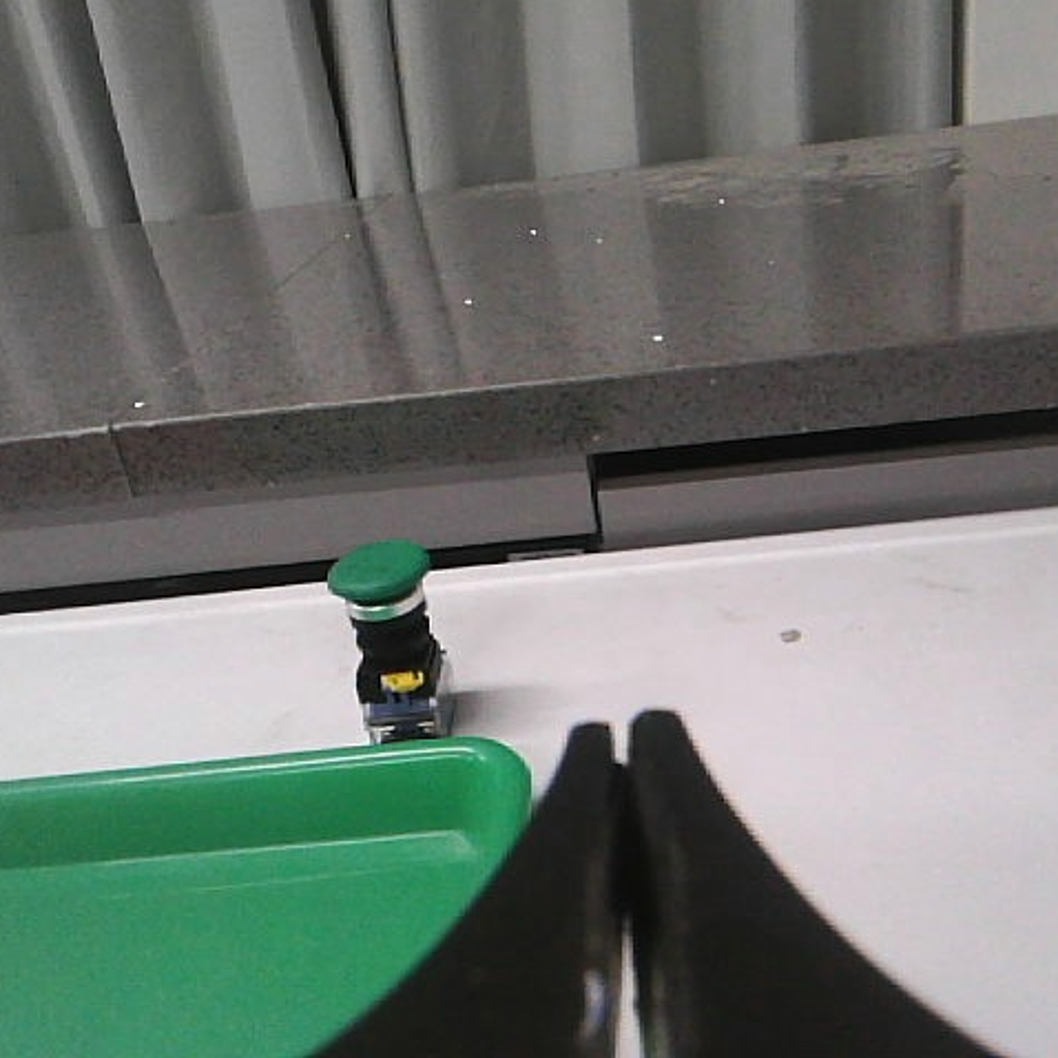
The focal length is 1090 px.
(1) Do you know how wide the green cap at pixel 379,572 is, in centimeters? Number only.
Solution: 3.5
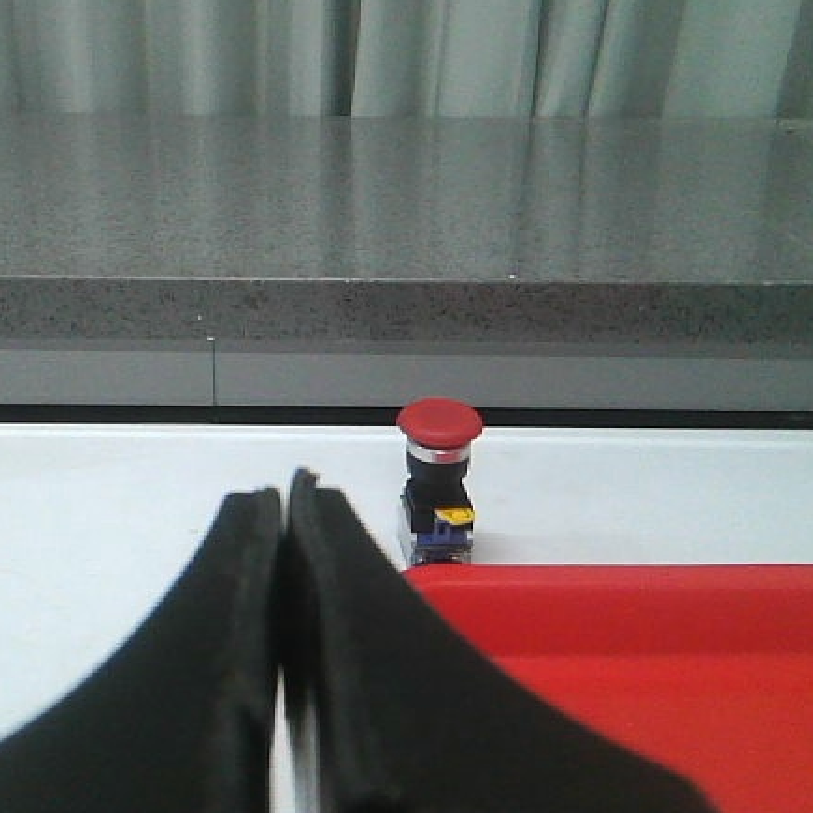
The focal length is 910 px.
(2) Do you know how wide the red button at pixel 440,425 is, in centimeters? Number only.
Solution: 3.8
